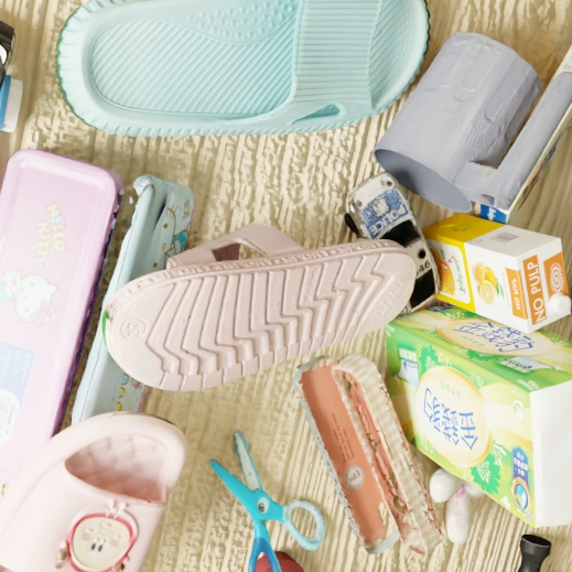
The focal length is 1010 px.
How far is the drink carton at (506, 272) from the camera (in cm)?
75.2
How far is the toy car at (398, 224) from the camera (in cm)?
75.9
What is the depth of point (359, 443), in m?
0.76
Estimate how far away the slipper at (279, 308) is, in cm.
69.2
